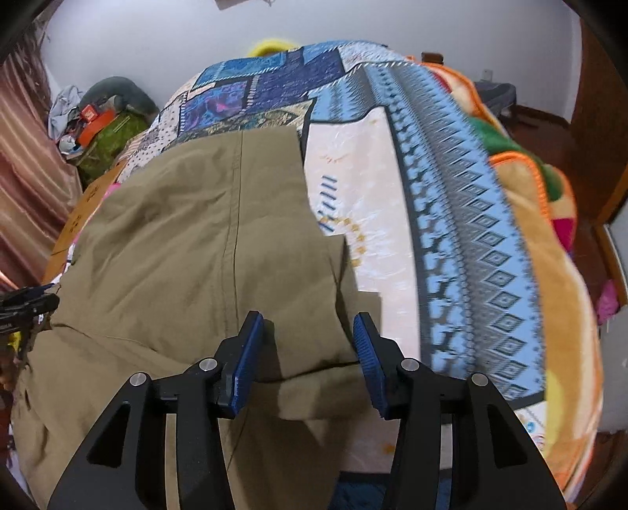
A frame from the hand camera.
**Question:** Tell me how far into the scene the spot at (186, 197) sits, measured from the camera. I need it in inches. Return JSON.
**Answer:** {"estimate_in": 7.0}

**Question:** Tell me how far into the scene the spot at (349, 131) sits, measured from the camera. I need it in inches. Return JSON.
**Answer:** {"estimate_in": 8.8}

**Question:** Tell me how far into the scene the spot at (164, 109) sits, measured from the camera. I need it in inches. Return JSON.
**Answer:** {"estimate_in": 19.7}

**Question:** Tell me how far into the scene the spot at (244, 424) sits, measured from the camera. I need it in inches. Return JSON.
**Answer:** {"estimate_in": 3.9}

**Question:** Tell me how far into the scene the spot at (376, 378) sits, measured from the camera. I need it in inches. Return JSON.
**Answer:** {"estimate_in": 3.0}

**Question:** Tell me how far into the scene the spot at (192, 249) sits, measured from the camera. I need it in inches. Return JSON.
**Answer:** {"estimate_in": 5.8}

